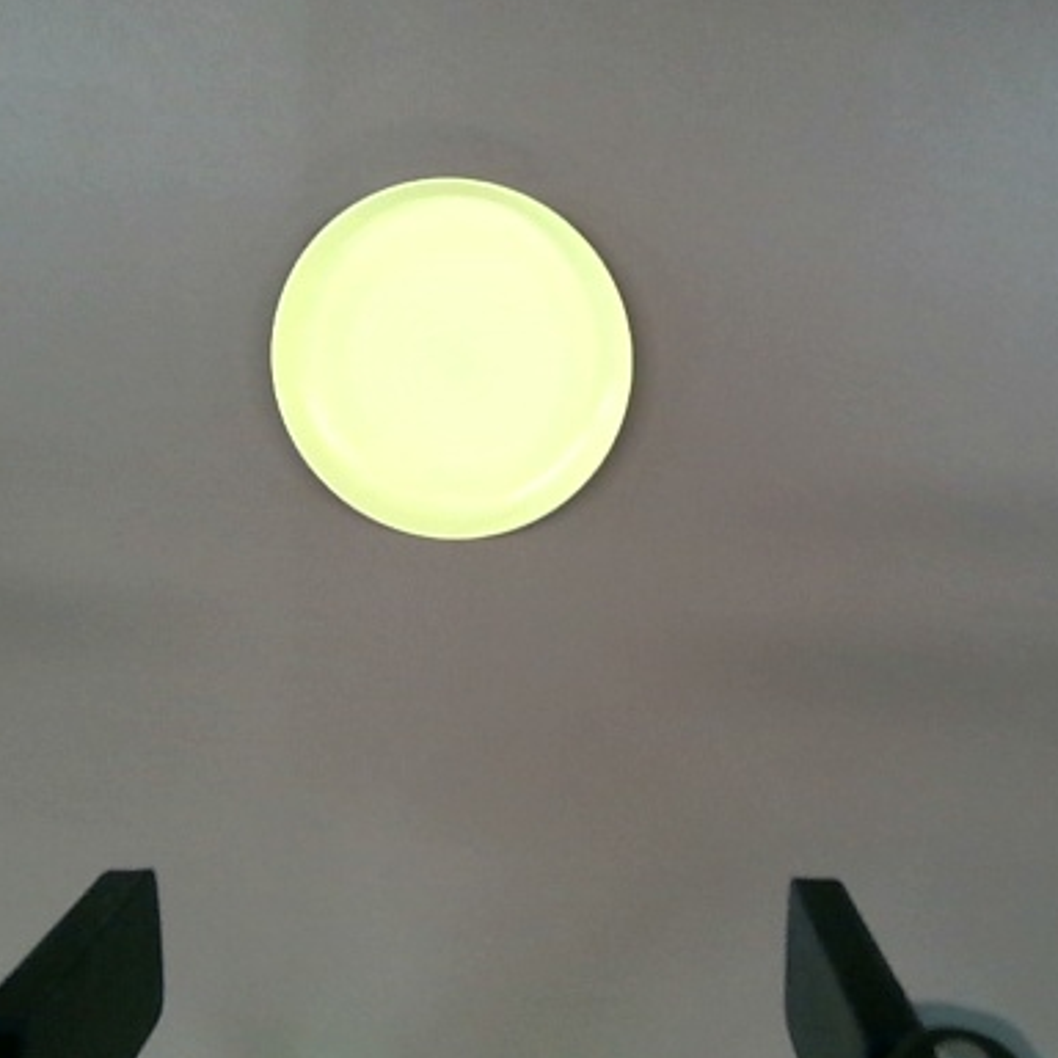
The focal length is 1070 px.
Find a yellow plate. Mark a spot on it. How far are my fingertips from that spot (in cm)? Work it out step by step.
Where the fingertips would meet: pixel (485, 905), depth: about 16.4 cm
Yellow plate: pixel (453, 348), depth: about 55.8 cm
Forward = object depth - fingertip depth = 55.8 - 16.4 = 39.4 cm
Right of the fingertips: about -4.3 cm
Down from the fingertips: about -14.8 cm
Distance = sqrt(forward^2 + right^2 + down^2) = sqrt(39.4^2 + (-4.3)^2 + (-14.8)^2) = 42.3 cm
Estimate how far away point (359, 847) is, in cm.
63.4
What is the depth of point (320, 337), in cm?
55.3
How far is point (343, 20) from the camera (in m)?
0.521
